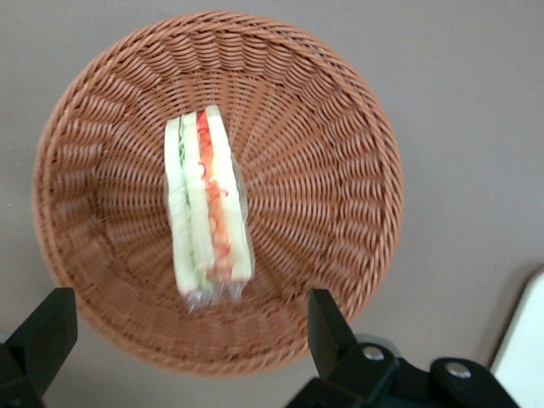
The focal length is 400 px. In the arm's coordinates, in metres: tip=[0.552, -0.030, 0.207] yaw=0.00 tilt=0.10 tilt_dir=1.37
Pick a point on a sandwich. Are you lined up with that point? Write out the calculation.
Sandwich: pixel (206, 209)
Spot straight below the gripper: (201, 245)
Gap right in the picture ≈ 0.003 m
Gap up in the picture ≈ 0.020 m
Picture right, in the arm's axes = (cos(yaw), sin(yaw)) = (cos(0.00), sin(0.00)) = (1.000, 0.000)
Picture up, in the arm's axes = (-sin(yaw), cos(yaw)) = (0.000, 1.000)
Move = gap right * picture right + gap up * picture up = 0.003 * (1.000, 0.000) + 0.020 * (0.000, 1.000) = (0.003, 0.020) m
New position = tip + move = (0.552, -0.030) + (0.003, 0.020) = (0.555, -0.010) m
Length of the move = sqrt(0.003^2 + 0.020^2) = 0.02022 m
Lined up (within 0.02 m)? 0.02022 >= 0.02, so no
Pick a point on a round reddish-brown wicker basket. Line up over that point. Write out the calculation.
Round reddish-brown wicker basket: pixel (324, 165)
Spot straight below the gripper: (201, 245)
Gap right in the picture ≈ 0.106 m
Gap up in the picture ≈ 0.041 m
Picture right, in the arm's axes = (cos(yaw), sin(yaw)) = (cos(0.00), sin(0.00)) = (1.000, 0.000)
Picture up, in the arm's axes = (-sin(yaw), cos(yaw)) = (0.000, 1.000)
Move = gap right * picture right + gap up * picture up = 0.106 * (1.000, 0.000) + 0.041 * (0.000, 1.000) = (0.106, 0.041) m
New position = tip + move = (0.552, -0.030) + (0.106, 0.041) = (0.658, 0.011) m
Length of the move = sqrt(0.106^2 + 0.041^2) = 0.114 m
Lined up already (within 0.02 m)? 0.114 >= 0.02, so no
